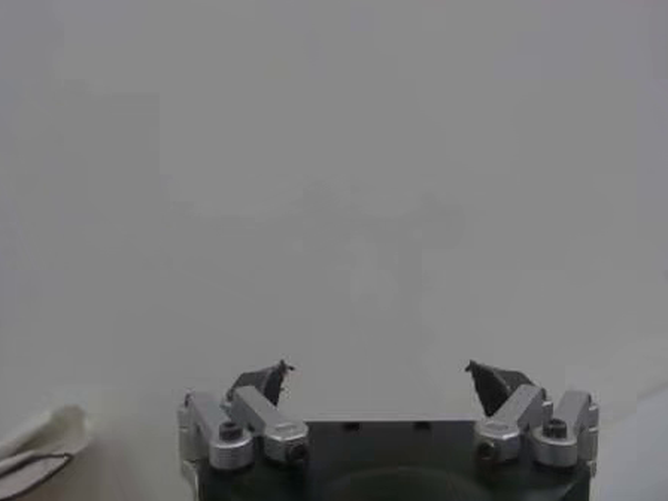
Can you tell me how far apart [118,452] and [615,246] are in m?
0.697

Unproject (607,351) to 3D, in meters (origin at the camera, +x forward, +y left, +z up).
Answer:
(0.609, -0.351, -0.128)

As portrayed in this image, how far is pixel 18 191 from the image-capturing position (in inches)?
24.74

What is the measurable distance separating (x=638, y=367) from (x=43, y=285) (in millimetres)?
770

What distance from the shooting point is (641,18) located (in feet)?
1.891

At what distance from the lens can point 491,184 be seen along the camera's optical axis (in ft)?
1.976

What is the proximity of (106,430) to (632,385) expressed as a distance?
0.689 metres

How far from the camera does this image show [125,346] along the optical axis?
2.095 feet

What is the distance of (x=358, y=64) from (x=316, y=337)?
341 mm

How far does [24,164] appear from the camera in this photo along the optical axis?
62.5 cm

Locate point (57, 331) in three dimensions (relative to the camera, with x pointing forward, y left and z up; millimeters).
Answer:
(642, 357, -105)

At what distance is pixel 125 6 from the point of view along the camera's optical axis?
59.9cm

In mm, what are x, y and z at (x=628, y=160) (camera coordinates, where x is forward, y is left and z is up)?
(592, -365, 112)

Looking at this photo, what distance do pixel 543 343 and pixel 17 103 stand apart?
0.723m

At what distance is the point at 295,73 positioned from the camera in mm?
602

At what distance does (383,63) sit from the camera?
0.597 metres

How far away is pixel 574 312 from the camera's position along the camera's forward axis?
608 mm

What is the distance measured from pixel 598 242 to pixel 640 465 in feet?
0.853
